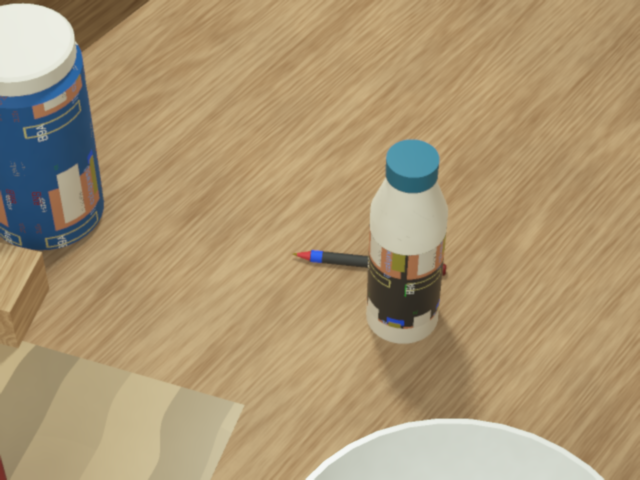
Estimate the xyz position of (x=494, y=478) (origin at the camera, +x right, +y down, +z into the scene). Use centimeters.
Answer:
(9.5, 13.0, 84.9)

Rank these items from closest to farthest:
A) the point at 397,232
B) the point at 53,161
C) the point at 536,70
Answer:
1. the point at 397,232
2. the point at 53,161
3. the point at 536,70

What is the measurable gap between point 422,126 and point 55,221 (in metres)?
0.27

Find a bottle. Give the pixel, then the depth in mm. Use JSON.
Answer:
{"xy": [406, 245], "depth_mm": 891}

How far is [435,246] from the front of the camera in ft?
2.96

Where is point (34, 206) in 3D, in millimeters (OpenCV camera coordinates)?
(-179, -21, 971)

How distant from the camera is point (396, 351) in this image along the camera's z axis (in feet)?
3.14

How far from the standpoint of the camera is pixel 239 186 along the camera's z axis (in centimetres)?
104.8

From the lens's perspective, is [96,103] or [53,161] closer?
[53,161]

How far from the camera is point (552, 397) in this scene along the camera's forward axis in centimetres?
93.5

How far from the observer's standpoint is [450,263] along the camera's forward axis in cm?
100.4

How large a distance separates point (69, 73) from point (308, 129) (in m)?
0.22

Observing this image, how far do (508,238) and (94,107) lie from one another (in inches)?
12.16

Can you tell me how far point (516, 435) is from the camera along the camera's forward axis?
0.83 m

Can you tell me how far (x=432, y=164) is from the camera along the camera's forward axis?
2.842 ft

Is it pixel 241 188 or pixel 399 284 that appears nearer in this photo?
pixel 399 284

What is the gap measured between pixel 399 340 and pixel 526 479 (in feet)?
0.49

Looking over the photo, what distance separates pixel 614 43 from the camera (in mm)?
1144
